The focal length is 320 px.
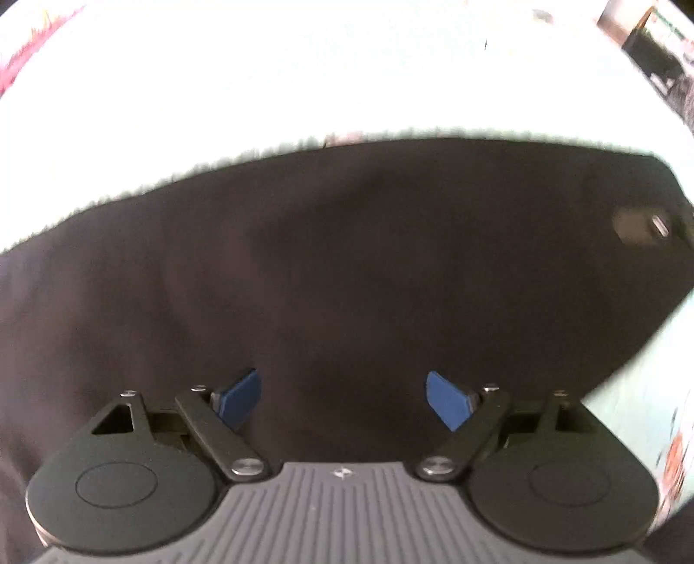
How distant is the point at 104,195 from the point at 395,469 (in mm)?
316

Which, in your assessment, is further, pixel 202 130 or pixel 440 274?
pixel 202 130

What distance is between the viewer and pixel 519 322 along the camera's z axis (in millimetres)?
193

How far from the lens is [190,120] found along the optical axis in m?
0.258

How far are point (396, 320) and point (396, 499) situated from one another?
0.458ft

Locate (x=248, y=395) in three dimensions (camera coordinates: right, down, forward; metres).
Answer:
(-0.036, 0.039, 0.118)

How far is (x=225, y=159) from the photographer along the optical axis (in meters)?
0.241

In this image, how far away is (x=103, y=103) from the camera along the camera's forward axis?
0.277 m

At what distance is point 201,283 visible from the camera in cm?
18.5

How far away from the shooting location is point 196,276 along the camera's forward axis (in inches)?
7.29

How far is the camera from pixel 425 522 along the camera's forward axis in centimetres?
4.6

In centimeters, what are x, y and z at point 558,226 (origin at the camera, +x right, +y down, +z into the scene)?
(16.8, -5.3, 20.5)

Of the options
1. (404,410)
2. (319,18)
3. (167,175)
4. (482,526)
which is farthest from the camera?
(319,18)

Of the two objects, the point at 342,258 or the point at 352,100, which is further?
the point at 352,100

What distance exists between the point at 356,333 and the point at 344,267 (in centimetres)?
3.9

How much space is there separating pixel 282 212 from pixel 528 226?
0.568 ft

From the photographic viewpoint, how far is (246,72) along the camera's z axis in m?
0.284

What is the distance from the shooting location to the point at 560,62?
1.181 feet

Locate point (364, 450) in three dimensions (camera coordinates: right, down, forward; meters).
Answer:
(0.012, 0.086, 0.163)

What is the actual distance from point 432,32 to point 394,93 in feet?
0.669

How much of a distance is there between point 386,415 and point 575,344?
0.154m

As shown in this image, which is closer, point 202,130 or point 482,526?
point 482,526

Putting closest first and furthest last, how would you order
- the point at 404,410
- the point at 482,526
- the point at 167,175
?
the point at 482,526 < the point at 404,410 < the point at 167,175
